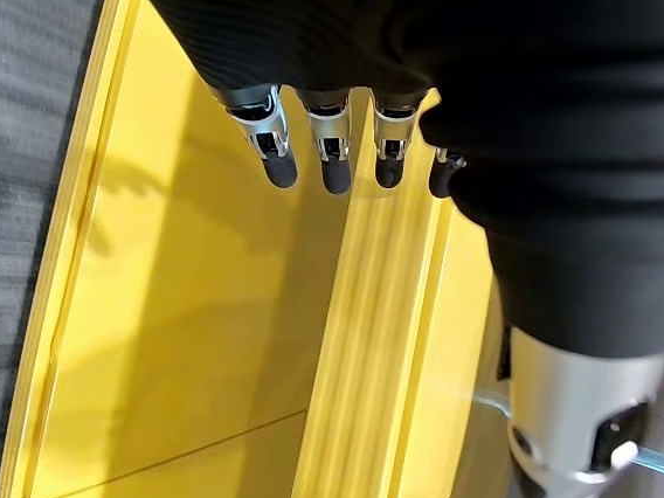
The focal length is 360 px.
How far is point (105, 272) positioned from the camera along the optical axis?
0.334 m

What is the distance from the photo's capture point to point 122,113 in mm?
336

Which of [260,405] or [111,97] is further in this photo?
[260,405]

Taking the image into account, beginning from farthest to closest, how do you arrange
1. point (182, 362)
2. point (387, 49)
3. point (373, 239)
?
point (182, 362) → point (373, 239) → point (387, 49)

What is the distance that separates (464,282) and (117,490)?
393mm

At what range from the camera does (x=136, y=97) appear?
34.5 centimetres

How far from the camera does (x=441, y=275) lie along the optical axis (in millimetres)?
136

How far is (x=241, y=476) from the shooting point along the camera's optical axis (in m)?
0.494

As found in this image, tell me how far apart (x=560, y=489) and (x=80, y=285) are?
357 mm

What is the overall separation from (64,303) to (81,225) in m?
0.065

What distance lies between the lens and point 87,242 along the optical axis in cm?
32.0

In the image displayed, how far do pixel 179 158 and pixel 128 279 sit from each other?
0.128 meters

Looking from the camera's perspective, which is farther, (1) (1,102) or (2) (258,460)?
(2) (258,460)

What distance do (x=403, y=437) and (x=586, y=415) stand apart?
0.088 meters

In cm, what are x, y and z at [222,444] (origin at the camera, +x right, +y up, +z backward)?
(-13.6, -24.6, -46.1)

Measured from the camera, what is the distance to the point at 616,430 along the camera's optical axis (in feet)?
0.187

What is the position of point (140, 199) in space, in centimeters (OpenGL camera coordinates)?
(-17.6, 4.5, -35.4)

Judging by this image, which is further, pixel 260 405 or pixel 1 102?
pixel 260 405

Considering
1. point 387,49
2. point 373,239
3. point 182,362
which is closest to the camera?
point 387,49

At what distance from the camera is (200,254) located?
410 mm

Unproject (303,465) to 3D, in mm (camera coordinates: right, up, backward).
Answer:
(-11, -84, -140)

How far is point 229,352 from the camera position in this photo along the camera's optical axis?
1.492 feet

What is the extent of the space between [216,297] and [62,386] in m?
0.159
